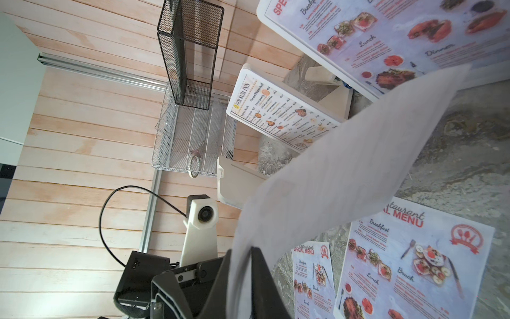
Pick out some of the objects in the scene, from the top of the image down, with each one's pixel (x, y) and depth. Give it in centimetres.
- restaurant menu sheet: [382, 45]; 18.7 cm
- white plastic holder: [338, 102]; 34.9 cm
- restaurant menu sheet: [267, 107]; 32.9 cm
- silver wire mesh basket: [191, 140]; 74.9 cm
- restaurant menu sheet: [406, 260]; 21.5 cm
- restaurant menu sheet: [314, 290]; 36.1 cm

